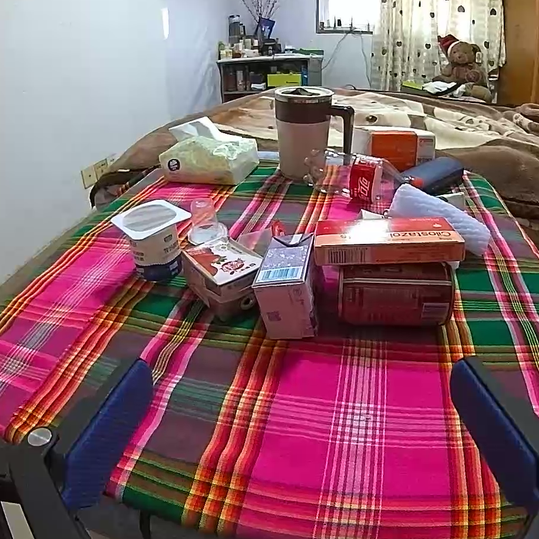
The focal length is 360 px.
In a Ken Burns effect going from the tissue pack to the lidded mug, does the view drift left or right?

right

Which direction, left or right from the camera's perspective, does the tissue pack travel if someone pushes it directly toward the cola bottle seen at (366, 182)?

right

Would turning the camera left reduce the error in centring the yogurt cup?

yes

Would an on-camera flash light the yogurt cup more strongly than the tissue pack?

yes

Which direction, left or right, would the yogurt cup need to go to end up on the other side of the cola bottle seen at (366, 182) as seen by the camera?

right

